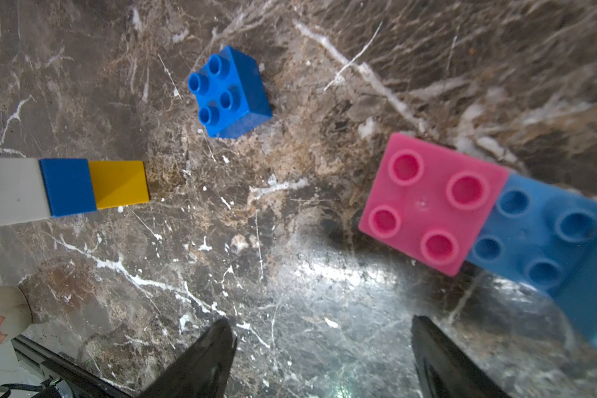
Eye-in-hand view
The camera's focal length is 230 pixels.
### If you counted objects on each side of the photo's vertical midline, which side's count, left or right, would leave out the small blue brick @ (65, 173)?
right

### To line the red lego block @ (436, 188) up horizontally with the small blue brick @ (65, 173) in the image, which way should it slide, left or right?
left

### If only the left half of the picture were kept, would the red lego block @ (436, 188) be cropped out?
yes

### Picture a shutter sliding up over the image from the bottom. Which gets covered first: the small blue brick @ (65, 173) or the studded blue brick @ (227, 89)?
the small blue brick

